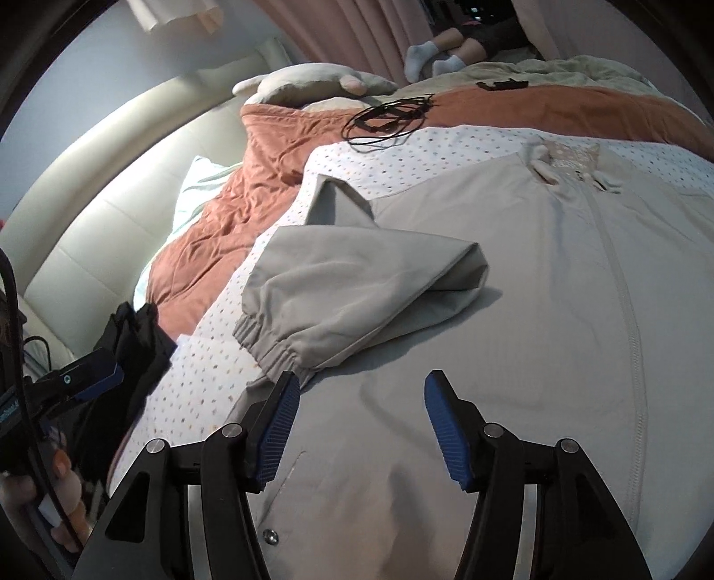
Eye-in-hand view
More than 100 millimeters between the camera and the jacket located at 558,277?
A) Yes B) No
A
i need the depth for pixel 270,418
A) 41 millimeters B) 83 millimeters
B
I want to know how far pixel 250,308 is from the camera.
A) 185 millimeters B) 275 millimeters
B
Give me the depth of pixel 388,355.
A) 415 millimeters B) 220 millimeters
B
